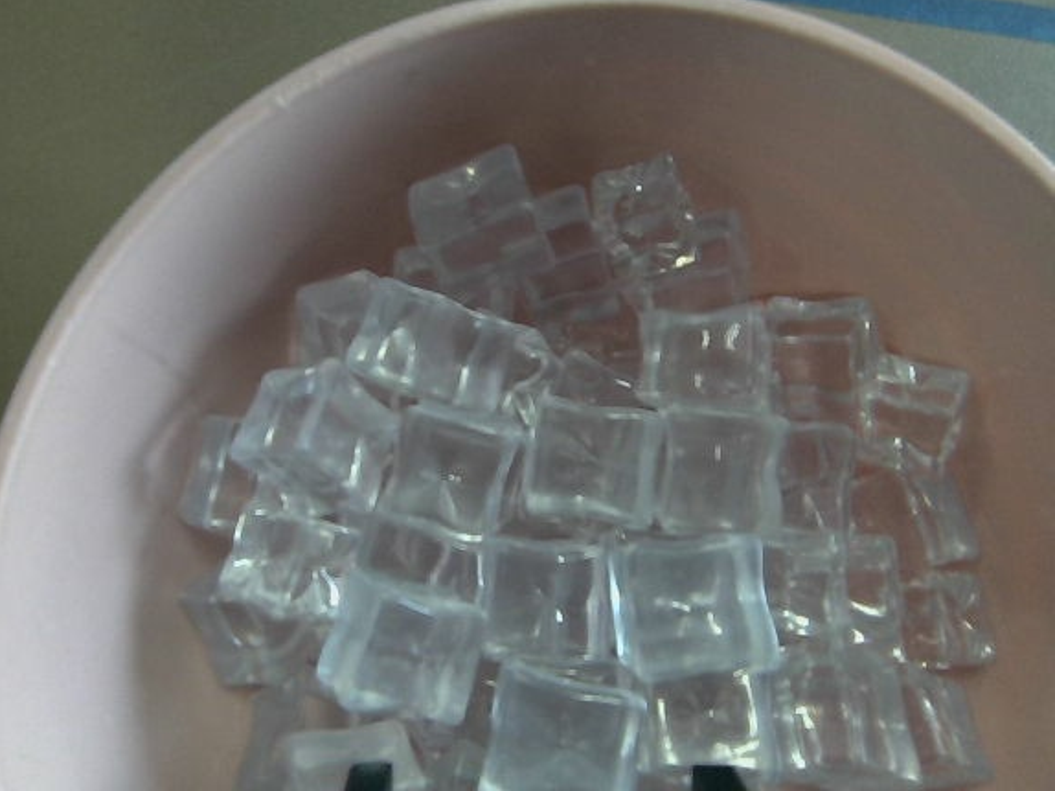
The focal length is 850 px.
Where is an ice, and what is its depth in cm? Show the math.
Position in the image: (563, 734)
Edge pixels: (492, 724), (635, 750)
Size in pixels = sqrt((635 - 492)^2 + (750 - 724)^2) = 145 px
Real size ≈ 2.6 cm
Depth = focal length * real size / size in pixels = 850 * 2.6 / 145 = 15.2 cm
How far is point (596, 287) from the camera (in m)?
0.19
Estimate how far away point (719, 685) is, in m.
0.16
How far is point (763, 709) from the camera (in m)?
0.16
